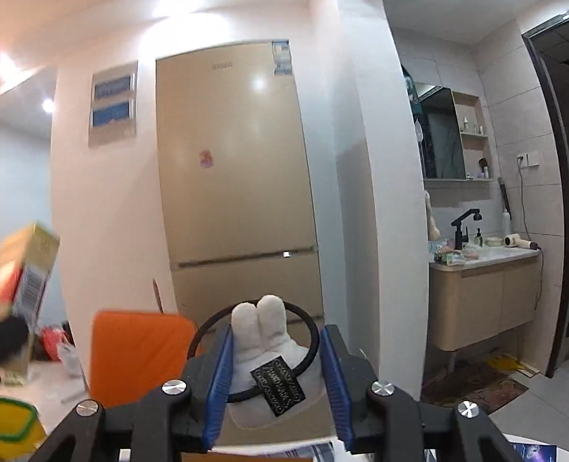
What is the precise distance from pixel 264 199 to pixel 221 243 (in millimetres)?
207

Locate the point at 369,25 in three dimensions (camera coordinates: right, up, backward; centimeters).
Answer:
(40.0, 97.1, -109.5)

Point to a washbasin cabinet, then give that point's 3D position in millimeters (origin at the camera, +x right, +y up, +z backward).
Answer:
(482, 300), at (956, -312, -1160)

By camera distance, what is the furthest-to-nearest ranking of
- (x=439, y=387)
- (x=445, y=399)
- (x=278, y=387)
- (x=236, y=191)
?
(x=439, y=387)
(x=445, y=399)
(x=236, y=191)
(x=278, y=387)

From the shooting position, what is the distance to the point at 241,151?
98.6cm

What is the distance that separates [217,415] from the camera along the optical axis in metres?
0.070

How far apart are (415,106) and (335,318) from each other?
3.893ft

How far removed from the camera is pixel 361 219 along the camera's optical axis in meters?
1.289

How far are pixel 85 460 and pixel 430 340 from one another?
5.062 feet

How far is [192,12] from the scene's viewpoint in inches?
56.74

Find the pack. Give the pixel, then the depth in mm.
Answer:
[23, 272], 116 mm

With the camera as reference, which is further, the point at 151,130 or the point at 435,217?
the point at 435,217

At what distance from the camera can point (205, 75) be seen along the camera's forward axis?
96.5 cm

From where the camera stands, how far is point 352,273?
1.474m

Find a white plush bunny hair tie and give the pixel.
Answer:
[263, 344]

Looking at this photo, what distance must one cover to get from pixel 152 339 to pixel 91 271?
120.0cm

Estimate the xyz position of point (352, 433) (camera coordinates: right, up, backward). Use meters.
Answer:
(0.018, -0.050, -0.060)

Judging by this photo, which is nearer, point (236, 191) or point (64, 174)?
point (236, 191)

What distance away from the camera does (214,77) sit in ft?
3.179

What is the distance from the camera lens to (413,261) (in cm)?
113.5
